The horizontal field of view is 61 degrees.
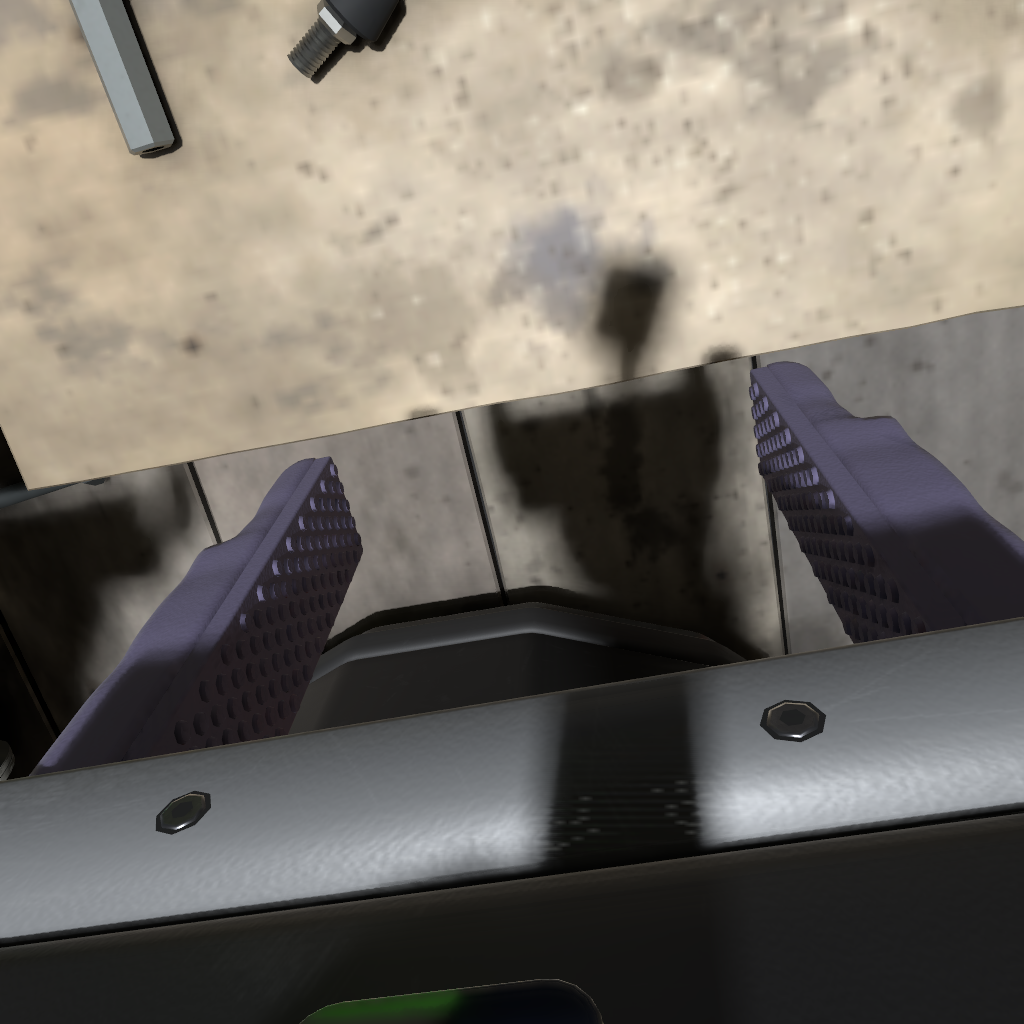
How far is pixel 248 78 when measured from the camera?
0.905 feet

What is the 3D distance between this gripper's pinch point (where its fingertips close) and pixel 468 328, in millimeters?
130

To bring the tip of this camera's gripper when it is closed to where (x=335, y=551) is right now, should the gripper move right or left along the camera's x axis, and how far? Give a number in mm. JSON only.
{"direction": "left", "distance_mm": 43}

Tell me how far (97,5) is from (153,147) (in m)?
0.040

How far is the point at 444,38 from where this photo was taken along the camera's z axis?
269 millimetres

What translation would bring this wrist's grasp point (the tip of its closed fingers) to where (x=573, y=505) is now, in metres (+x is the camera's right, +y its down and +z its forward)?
(0.034, 0.006, 0.398)

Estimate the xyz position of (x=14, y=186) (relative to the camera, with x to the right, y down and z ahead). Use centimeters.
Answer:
(-16.7, -10.9, 29.2)

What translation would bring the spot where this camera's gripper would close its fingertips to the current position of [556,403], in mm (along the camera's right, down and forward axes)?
(21, -59, 372)

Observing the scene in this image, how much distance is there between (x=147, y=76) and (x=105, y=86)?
0.042 ft

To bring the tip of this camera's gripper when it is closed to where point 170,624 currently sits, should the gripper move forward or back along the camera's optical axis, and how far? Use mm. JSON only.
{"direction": "back", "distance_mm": 56}

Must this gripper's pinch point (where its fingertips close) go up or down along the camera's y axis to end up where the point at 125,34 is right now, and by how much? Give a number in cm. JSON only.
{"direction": "up", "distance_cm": 13.5}

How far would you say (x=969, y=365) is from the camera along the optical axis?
1.750 ft

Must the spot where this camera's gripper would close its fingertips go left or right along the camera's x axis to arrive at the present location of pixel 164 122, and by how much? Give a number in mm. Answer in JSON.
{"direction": "left", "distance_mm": 117}

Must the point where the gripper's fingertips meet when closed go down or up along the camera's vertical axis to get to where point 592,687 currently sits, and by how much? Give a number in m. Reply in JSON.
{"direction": "down", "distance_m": 0.025}

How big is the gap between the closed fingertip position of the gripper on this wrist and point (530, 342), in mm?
127

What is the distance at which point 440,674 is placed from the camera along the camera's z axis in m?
0.496

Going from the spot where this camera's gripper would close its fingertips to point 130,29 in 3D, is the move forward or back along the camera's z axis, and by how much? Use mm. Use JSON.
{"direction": "forward", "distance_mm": 80}

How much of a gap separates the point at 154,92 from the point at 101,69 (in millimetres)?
15

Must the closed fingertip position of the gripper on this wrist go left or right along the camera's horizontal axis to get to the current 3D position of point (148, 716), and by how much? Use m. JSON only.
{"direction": "left", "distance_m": 0.053}

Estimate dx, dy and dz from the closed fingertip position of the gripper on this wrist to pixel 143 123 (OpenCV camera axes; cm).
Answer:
(-12.1, -11.0, 8.5)
